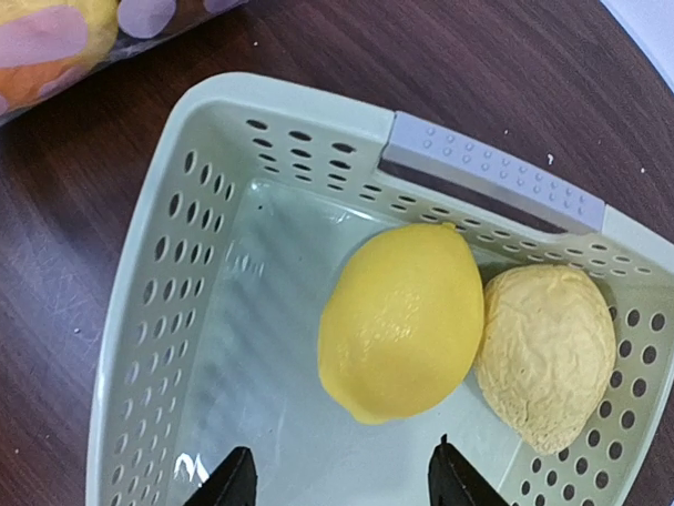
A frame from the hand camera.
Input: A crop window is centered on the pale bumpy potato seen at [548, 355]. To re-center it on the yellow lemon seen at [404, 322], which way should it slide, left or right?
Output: Left
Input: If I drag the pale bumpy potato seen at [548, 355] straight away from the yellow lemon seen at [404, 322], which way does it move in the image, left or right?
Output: Right
